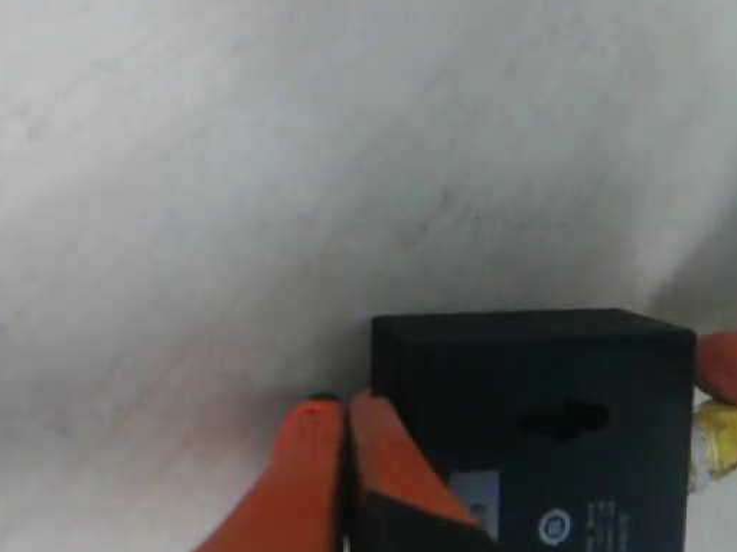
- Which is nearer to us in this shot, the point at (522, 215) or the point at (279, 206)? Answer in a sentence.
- When the point at (522, 215) and the point at (279, 206) are compared by distance to the camera, the closer is the point at (279, 206).
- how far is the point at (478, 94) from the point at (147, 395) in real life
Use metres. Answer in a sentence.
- distance from the point at (147, 395) to the point at (478, 94) is roughly 0.081m
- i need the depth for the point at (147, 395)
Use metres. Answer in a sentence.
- From where the picture was taken, the point at (147, 395) is about 0.111m away.
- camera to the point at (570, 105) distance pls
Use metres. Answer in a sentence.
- The depth of the point at (570, 105) is 0.148m.
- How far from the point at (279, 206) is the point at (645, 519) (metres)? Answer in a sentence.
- The actual distance between the point at (645, 519) and the point at (279, 206) is close to 0.083m.
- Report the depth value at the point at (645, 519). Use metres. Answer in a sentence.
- Measured from the camera, the point at (645, 519) is 0.126m away.
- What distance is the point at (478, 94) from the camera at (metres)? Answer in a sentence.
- In camera coordinates, the point at (478, 94) has a depth of 0.136m.
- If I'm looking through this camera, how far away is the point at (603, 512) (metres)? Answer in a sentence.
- The camera sees the point at (603, 512) at a depth of 0.123m.
